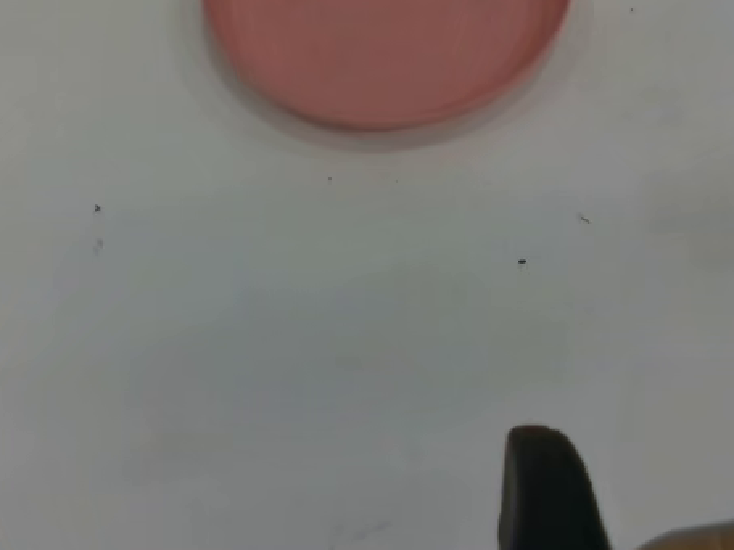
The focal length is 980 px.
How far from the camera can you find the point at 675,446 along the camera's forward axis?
430 mm

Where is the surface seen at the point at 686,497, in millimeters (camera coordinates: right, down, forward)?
(134, 94, 420)

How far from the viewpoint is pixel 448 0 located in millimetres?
539

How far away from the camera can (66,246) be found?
0.48 meters

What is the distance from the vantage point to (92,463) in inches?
17.09

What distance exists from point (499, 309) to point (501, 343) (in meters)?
0.02

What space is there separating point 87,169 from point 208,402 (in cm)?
14.5

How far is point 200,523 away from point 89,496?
0.05 metres

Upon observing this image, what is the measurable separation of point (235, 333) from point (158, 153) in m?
0.11

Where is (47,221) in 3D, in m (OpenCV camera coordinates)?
(-0.159, -0.027, 0.489)

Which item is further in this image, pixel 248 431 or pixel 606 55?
pixel 606 55

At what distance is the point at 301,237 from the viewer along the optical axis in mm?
480

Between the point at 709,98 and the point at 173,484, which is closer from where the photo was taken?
the point at 173,484

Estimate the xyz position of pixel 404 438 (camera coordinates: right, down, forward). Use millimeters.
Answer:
(17, 72, 435)

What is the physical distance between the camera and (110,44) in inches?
21.16

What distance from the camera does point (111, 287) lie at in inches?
18.57

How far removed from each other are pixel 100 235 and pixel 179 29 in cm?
13.1

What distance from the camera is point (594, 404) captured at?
0.44 meters

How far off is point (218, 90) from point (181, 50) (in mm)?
35

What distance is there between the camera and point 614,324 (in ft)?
1.49
